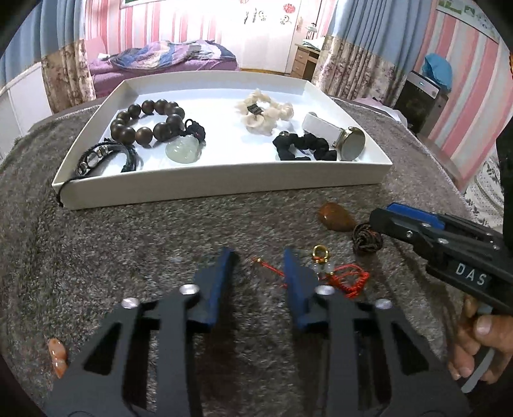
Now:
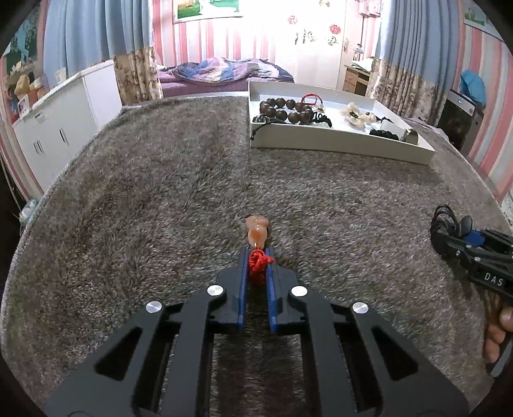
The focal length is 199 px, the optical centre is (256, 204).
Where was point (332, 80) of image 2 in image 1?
[282, 59]
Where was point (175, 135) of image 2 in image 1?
[25, 190]
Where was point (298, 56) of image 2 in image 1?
[247, 35]
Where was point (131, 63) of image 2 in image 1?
[62, 60]
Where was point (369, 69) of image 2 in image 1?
[320, 47]
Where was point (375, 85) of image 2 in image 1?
[325, 63]
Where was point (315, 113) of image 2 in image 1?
[183, 119]
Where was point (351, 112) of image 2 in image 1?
[251, 106]
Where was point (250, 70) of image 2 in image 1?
[190, 52]
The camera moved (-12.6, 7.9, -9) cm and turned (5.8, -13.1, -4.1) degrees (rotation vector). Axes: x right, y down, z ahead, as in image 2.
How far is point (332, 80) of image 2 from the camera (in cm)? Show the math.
In image 1: (282, 59)
Lens distortion: too large to triangulate
Estimated depth: about 294.9 cm
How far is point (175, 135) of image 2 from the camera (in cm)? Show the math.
In image 1: (25, 190)
Lens distortion: too large to triangulate
Estimated depth: about 26.0 cm
